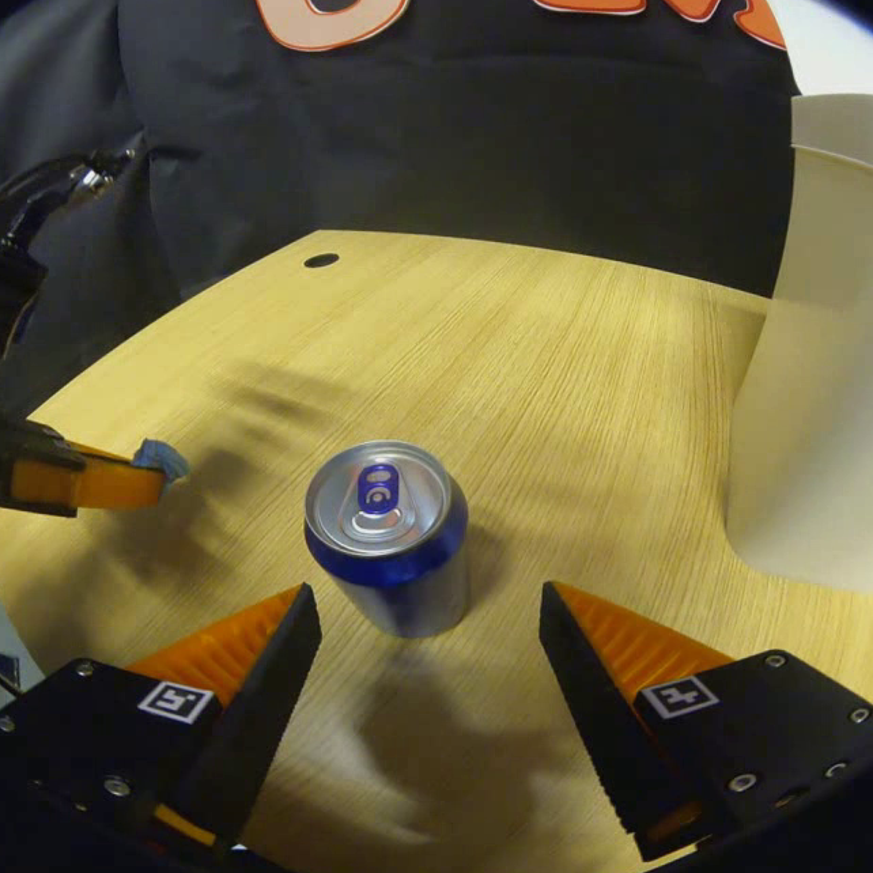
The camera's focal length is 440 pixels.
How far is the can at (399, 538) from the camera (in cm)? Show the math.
True size ≈ 5.4 cm
Endpoints: (306, 540), (464, 537)
Size in pixels = √((464 - 306)² + (540 - 537)²) = 158 px
Depth = focal length · true size / size in pixels = 440 · 5.4 / 158 = 15.0 cm
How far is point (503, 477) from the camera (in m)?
0.283
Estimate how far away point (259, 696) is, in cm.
8.1
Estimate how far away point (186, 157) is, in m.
0.573
